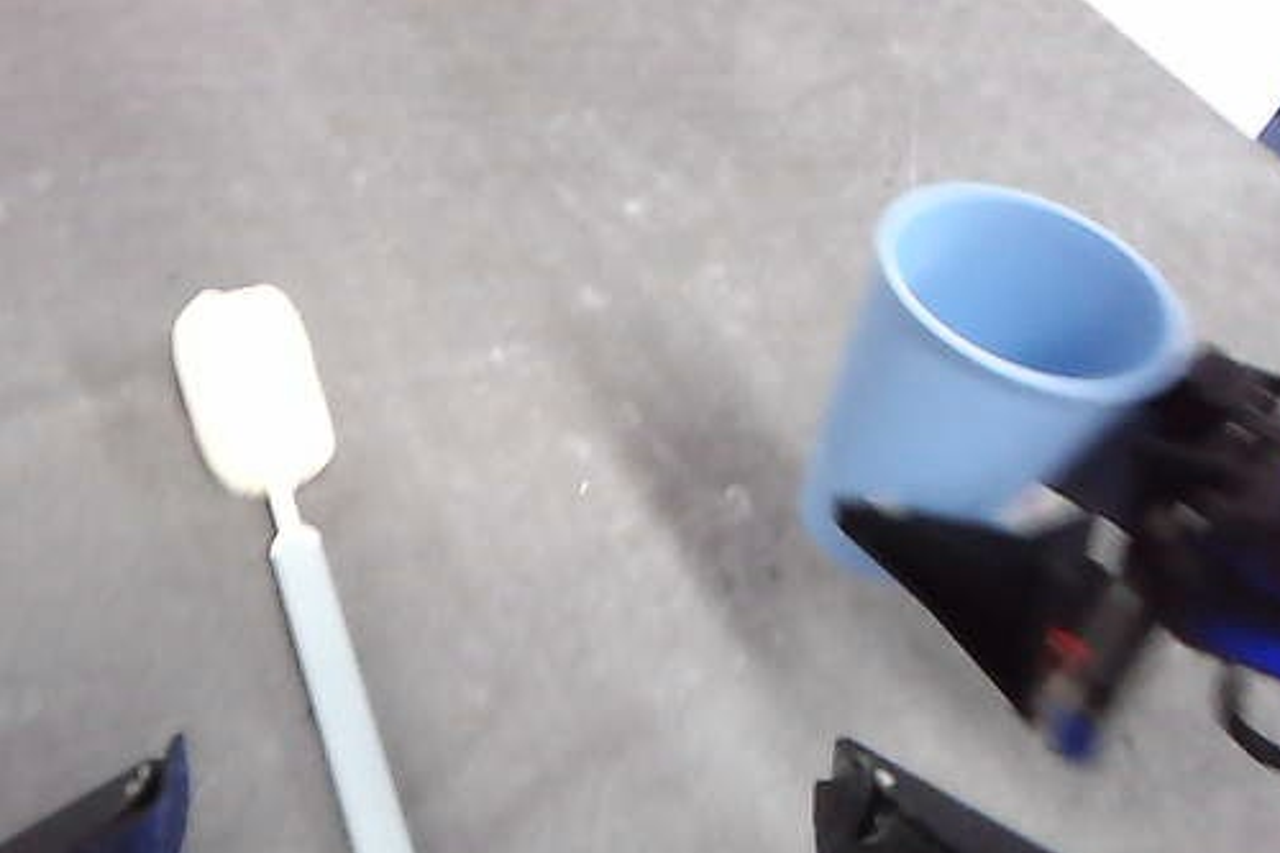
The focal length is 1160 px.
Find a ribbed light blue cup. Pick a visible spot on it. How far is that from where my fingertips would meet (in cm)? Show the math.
Where the fingertips would meet: at (508, 782), depth ≈ 13.3 cm
Ribbed light blue cup: at (1015, 329), depth ≈ 38.3 cm
Forward = object depth - fingertip depth = 38.3 - 13.3 = 25.0 cm
Right of the fingertips ≈ 16.6 cm
Down from the fingertips ≈ -9.9 cm
Distance = √(forward² + right² + down²) = √(25.0² + 16.6² + (-9.9)²) = 31.6 cm
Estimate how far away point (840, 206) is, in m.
0.710
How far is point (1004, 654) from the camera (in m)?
0.358
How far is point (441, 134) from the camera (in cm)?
66.6
